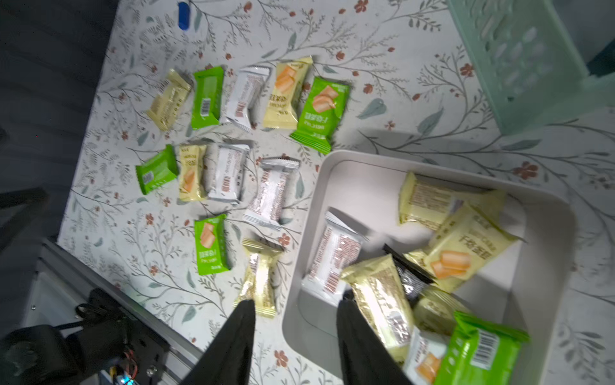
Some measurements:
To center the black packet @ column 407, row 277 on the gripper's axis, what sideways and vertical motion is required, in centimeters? 10.4 right, 7.4 down
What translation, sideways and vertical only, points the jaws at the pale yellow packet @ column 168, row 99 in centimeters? 21.4 left, 5.1 up
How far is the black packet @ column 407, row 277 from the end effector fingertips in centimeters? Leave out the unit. 15.4
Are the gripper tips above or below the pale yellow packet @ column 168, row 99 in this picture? below
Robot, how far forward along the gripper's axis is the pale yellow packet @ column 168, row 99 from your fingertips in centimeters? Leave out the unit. 30.9
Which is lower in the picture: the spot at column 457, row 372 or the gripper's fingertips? the spot at column 457, row 372
